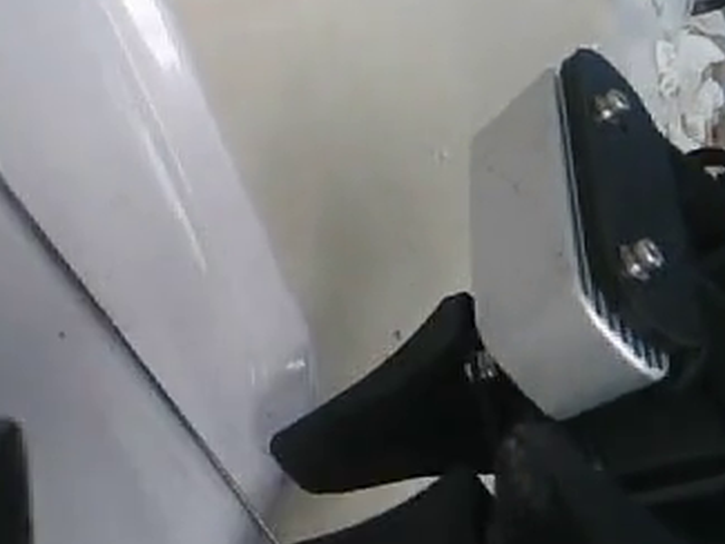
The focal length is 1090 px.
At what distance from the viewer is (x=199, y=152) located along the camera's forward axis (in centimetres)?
31.9

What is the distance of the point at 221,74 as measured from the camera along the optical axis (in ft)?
1.144

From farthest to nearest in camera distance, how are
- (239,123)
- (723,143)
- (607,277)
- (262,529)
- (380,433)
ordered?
(723,143) → (239,123) → (262,529) → (380,433) → (607,277)

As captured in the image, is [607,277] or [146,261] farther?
[146,261]

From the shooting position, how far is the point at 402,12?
1.606 ft

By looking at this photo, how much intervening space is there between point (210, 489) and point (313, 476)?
45 mm

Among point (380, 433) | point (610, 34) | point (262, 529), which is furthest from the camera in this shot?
point (610, 34)

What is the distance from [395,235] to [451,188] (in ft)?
0.235

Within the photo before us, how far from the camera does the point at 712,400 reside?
20.9cm

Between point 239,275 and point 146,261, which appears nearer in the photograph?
point 146,261

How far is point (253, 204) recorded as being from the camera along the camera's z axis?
35.4cm

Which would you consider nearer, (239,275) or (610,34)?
(239,275)

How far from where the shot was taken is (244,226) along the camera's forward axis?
1.093 feet

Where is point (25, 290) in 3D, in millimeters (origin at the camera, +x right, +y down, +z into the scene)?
(-79, 5, 253)

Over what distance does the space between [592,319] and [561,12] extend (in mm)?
581

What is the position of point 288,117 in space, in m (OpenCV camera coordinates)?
(-0.026, -0.055, 0.383)

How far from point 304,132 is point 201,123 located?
0.260 feet

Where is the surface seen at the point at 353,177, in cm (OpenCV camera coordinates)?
(-0.3, -3.7, 42.3)

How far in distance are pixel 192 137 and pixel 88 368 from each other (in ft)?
0.268

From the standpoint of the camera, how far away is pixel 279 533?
339mm

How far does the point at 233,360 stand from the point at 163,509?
53mm

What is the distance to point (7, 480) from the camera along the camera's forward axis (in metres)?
0.106

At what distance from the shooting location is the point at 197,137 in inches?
12.52
